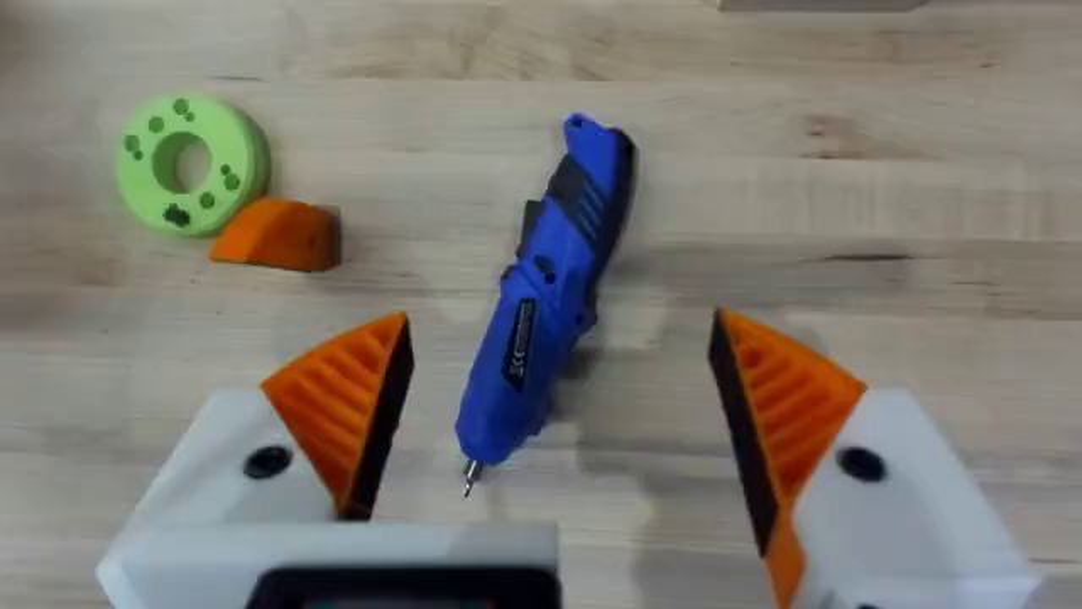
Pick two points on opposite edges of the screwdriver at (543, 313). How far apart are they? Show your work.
Actual size ≈ 19.7 cm
Opposite edges: (493, 464), (605, 127)
Size in pixels = √((605 − 493)² + (464 − 127)²) = 355 px
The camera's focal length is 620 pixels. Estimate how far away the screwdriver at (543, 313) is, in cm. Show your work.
Distance from the camera = focal length × actual size / size in pixels = 620 × 19.7 / 355 = 34.4 cm
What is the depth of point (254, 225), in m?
0.316
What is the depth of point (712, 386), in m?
0.369
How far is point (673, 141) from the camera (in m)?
0.373
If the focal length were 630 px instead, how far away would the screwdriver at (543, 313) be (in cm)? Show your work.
Distance from the camera = focal length × actual size / size in pixels = 630 × 19.7 / 355 = 35.0 cm
